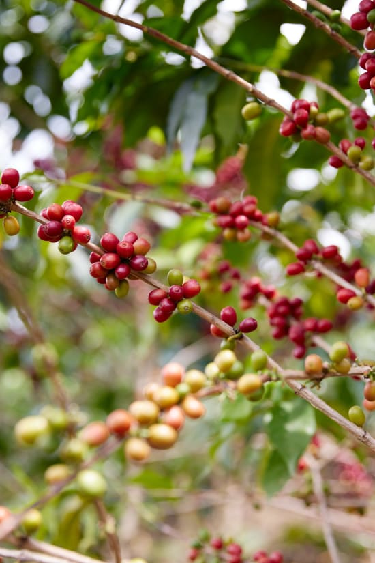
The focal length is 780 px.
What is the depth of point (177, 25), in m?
0.650
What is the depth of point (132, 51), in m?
0.695
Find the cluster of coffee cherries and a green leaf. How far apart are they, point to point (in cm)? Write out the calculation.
Cluster of coffee cherries: at (240, 216), depth ≈ 59.3 cm
Green leaf: at (290, 430), depth ≈ 57.4 cm
Gap across the image ≈ 16.2 cm
Depth gap = 59.3 − 57.4 = 1.9 cm
Distance = √(gap across the image² + depth gap²) = √(16.2² + 1.9²) = 16.3 cm
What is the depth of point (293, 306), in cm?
60.4
